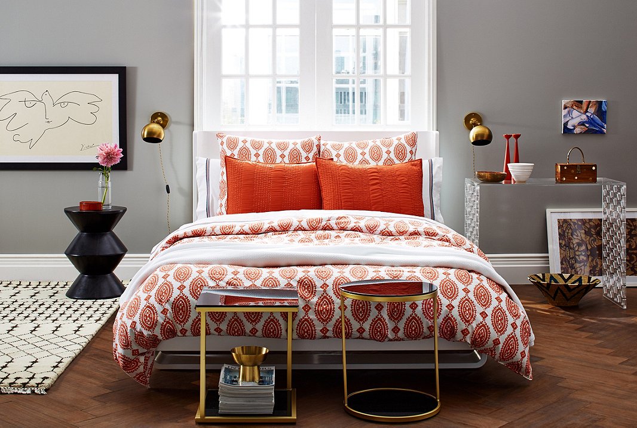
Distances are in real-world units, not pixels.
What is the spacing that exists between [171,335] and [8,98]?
312 cm

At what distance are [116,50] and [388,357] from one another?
3.26 m

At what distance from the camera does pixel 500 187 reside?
4598mm

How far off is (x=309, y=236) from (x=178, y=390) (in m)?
0.98

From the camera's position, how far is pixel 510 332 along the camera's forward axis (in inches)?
102

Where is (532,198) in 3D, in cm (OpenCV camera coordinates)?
(158, -11, 471)

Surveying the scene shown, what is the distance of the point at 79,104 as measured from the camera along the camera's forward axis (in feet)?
15.7

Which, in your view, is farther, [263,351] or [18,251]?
[18,251]

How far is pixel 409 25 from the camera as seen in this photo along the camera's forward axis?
4906 millimetres

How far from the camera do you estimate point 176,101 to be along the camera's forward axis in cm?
485

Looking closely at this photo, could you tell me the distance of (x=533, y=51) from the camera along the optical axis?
487 centimetres

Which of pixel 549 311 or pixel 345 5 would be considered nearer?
pixel 549 311

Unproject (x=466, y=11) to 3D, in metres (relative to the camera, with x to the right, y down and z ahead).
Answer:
(1.12, -1.54, 4.84)

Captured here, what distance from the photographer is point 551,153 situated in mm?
4930

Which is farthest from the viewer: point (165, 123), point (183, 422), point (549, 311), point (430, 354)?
point (165, 123)

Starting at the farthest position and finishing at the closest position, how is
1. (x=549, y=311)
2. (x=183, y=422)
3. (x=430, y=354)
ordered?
(x=549, y=311)
(x=430, y=354)
(x=183, y=422)

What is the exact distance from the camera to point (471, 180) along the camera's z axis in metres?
4.77

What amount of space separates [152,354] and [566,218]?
332 centimetres

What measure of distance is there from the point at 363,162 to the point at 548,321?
1515mm

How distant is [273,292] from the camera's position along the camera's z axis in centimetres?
250

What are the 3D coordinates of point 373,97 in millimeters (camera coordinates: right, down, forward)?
(426, -908, 4965)

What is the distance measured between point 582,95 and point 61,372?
411cm

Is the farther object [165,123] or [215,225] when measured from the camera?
[165,123]
